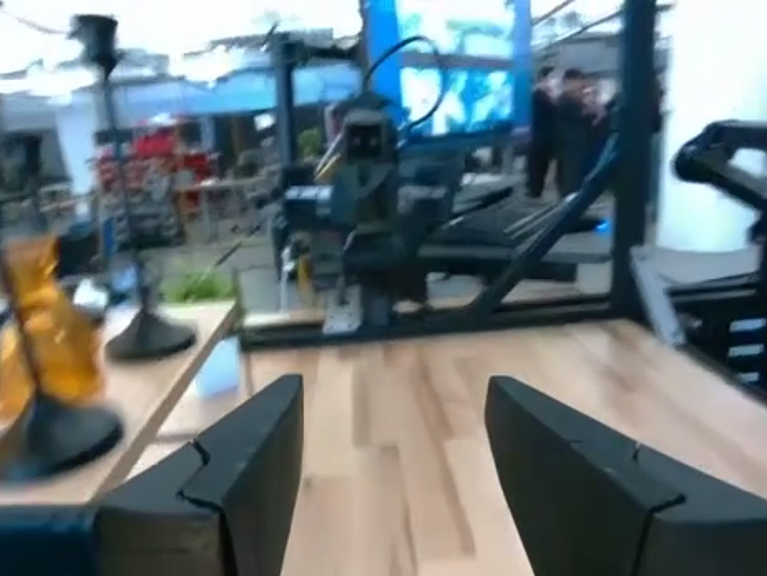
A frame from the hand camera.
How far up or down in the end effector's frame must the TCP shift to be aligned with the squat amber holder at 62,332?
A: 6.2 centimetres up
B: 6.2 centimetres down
B
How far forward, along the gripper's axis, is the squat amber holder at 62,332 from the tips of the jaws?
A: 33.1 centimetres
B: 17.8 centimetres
B
